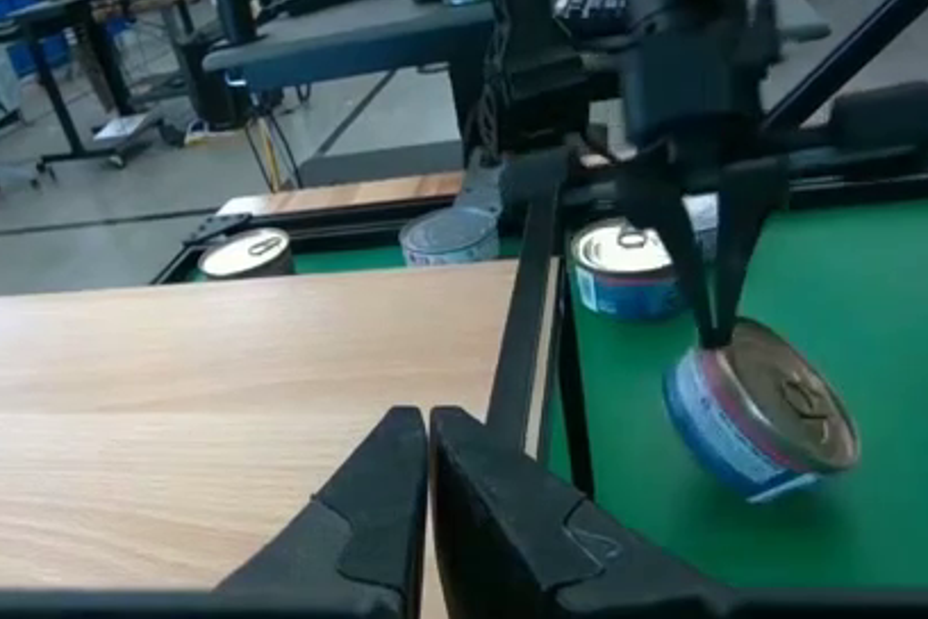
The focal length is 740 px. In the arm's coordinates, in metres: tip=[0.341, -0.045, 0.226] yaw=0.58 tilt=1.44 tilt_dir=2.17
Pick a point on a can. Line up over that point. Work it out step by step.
Can: at (763, 419)
Where the gripper would land: below the image
Offset right in the image ≈ 0.145 m
Offset up in the image ≈ 0.183 m
Image right, in the arm's axes = (cos(yaw), sin(yaw)) = (cos(0.58), sin(0.58)) = (0.836, 0.548)
Image up, in the arm's axes = (-sin(yaw), cos(yaw)) = (-0.548, 0.836)
Move = offset right × image right + offset up × image up = 0.145 × (0.836, 0.548) + 0.183 × (-0.548, 0.836) = (0.021, 0.232) m
Target = tip + move = (0.341, -0.045) + (0.021, 0.232) = (0.362, 0.187) m
Distance to move = √(0.021² + 0.232²) = 0.233 m
Lined up before moving (within 0.02 m)? 0.233 ≥ 0.02, so no
